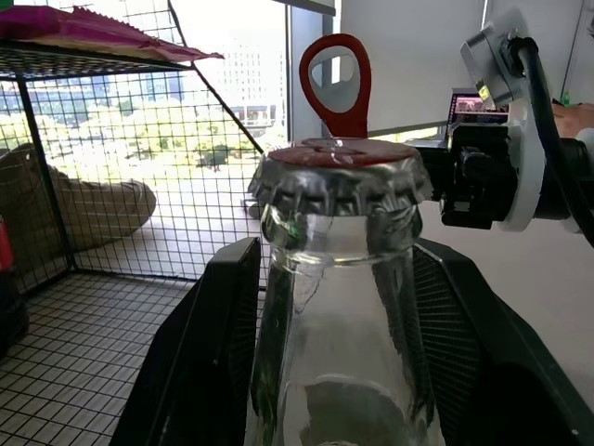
does the point at (140,312) exceed 700mm in distance from the camera
No.

Of the point at (289,248) and the point at (32,416), which lies nearer to the camera?
The point at (289,248).

I'm trying to figure out if the point at (470,146) or the point at (6,360) is closer to the camera. Which?
The point at (470,146).

How far does the camera sit from the point at (458,263)?
77mm.

Compute the norm of the vector from the point at (32,416) to the point at (269,162).
250mm.

Tell me the distance from the camera to the point at (269,162).
75mm.

So how far is the point at (470,146) from the point at (458,263)?
120mm.

